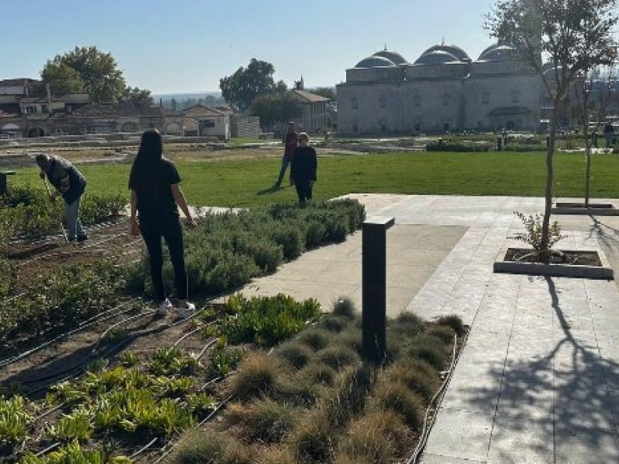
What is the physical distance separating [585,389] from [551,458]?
3.52 ft

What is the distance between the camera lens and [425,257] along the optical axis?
9.12 metres

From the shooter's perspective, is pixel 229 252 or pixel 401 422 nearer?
pixel 401 422

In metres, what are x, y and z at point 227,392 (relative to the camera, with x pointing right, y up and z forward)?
(-0.54, -1.06, 4.70)

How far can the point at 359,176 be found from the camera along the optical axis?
21385 mm

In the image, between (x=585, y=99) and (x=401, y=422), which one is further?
(x=585, y=99)

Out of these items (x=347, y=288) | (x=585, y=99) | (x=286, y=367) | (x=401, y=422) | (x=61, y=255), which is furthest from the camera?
(x=585, y=99)

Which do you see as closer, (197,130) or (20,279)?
(20,279)

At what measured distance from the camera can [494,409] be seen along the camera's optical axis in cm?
445

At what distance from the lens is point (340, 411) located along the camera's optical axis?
13.6 ft

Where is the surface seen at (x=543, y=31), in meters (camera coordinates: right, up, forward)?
(2.91, 2.50, 8.99)

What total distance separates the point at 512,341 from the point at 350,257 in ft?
12.0

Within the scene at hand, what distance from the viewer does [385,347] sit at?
5.18 m

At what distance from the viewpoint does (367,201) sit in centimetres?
1477

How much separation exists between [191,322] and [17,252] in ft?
13.4

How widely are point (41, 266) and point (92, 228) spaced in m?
3.12

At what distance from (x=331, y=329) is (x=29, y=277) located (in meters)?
3.77

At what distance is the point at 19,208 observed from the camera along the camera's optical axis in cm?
1054

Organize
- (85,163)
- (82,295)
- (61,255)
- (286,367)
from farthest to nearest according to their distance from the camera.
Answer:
(85,163), (61,255), (82,295), (286,367)

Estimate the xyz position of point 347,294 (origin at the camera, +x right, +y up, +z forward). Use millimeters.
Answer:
(380, -642, 7312)

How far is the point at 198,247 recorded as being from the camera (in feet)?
27.4

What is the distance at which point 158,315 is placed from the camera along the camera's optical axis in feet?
21.3

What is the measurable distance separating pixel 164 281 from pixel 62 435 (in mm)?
3374
